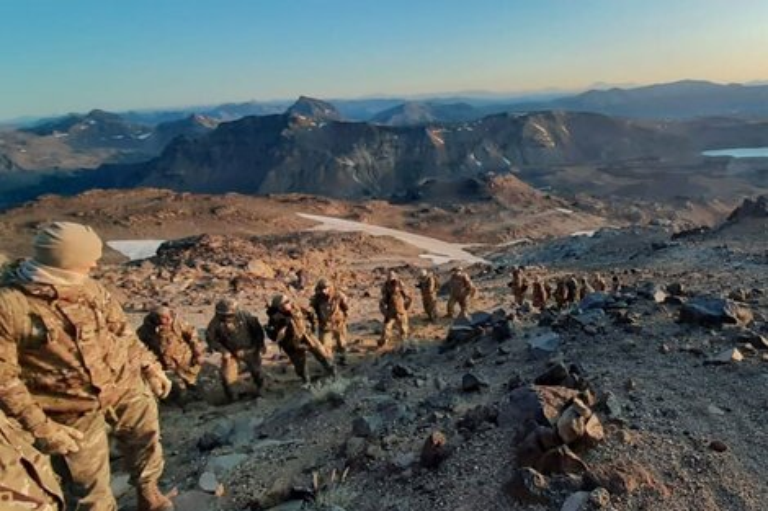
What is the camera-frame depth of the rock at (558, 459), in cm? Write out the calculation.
Opposite edges: (535, 466), (585, 465)
Actual size parallel to the image plane ≈ 32.5 cm
Size in the image = √((585 - 535)² + (466 - 465)²) = 50 px
Focal length ≈ 740 px
Distance from the camera = focal length × actual size / size in the image = 740 × 32.5 / 50 = 481.0 cm
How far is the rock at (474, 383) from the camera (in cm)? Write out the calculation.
Opposite edges: (460, 384), (488, 384)
Actual size parallel to the image plane ≈ 27.0 cm
Size in the image = 488 - 460 = 28 px
Distance from the camera = focal length × actual size / size in the image = 740 × 27.0 / 28 = 713.6 cm
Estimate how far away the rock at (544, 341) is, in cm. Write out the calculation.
Opposite edges: (527, 342), (560, 342)
Actual size parallel to the image plane ≈ 36.2 cm
Size in the image = 560 - 527 = 33 px
Distance from the camera = focal length × actual size / size in the image = 740 × 36.2 / 33 = 811.8 cm
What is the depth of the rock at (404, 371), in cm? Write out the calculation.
Opposite edges: (391, 372), (414, 372)
Actual size parallel to the image plane ≈ 27.4 cm
Size in the image = 414 - 391 = 23 px
Distance from the camera = focal length × actual size / size in the image = 740 × 27.4 / 23 = 881.6 cm
